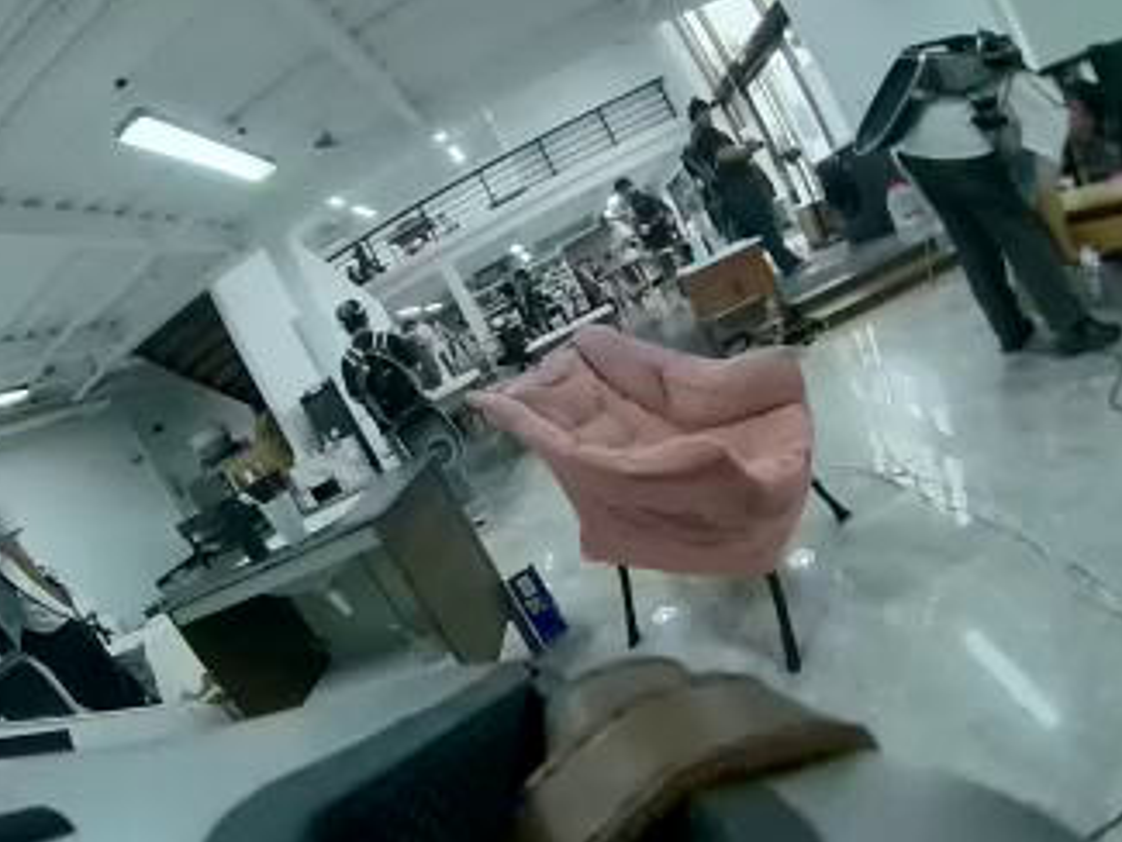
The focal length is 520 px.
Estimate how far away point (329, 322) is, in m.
4.189
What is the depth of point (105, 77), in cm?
167.8
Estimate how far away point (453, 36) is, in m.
2.901
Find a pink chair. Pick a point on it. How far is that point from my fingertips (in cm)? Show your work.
Where the fingertips would meet: pixel (497, 667), depth ≈ 10.7 cm
Pink chair: pixel (681, 453), depth ≈ 102.2 cm
Forward = object depth - fingertip depth = 102.2 - 10.7 = 91.5 cm
Right of the fingertips ≈ 31.3 cm
Down from the fingertips ≈ 1.0 cm
Total distance = sqrt(forward^2 + right^2 + down^2) = sqrt(91.5^2 + 31.3^2 + 1.0^2) = 96.7 cm
